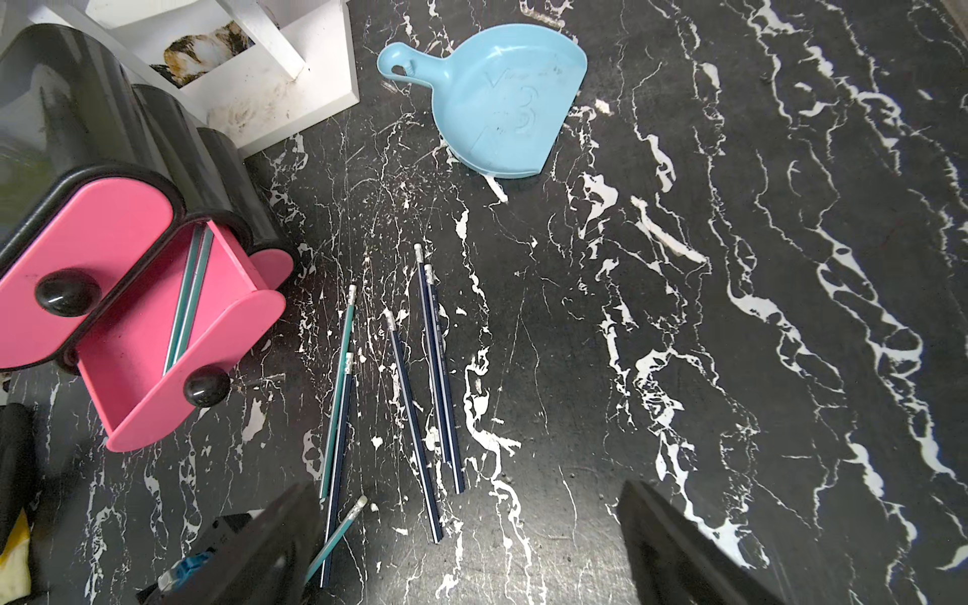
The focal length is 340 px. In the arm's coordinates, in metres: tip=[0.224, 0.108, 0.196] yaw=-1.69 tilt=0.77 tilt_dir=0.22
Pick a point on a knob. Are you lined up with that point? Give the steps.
Knob: at (206, 387)
Spot straight below the gripper: (544, 435)
Error right in the picture ≈ -0.250 m
Error up in the picture ≈ 0.033 m
Picture right, in the arm's axes = (cos(yaw), sin(yaw)) = (cos(-1.69), sin(-1.69)) = (-0.119, -0.993)
Picture up, in the arm's axes = (-sin(yaw), cos(yaw)) = (0.993, -0.119)
Move = error right × picture right + error up × picture up = -0.250 × (-0.119, -0.993) + 0.033 × (0.993, -0.119) = (0.063, 0.244) m
Goal = tip + move = (0.224, 0.108) + (0.063, 0.244) = (0.287, 0.352) m
Distance to move = √(0.063² + 0.244²) = 0.252 m
Lined up (within 0.02 m)? 0.252 ≥ 0.02, so no
